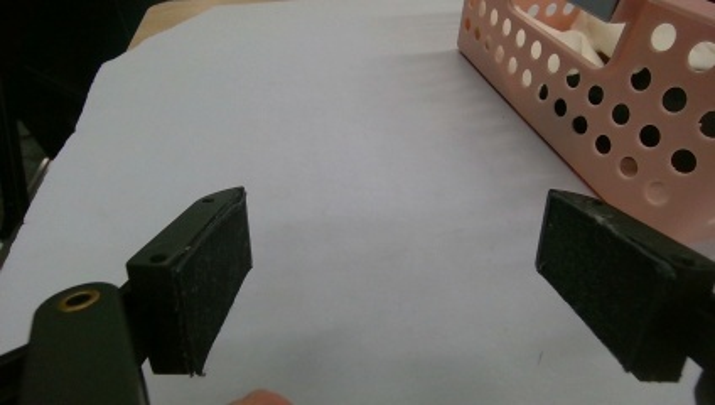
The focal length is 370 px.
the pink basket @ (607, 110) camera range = 15.4 centimetres
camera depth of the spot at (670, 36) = 12.8 centimetres
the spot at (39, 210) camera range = 15.6 centimetres
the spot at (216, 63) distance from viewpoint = 25.3 centimetres
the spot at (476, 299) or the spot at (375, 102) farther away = the spot at (375, 102)
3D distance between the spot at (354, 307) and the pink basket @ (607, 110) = 13.4 centimetres
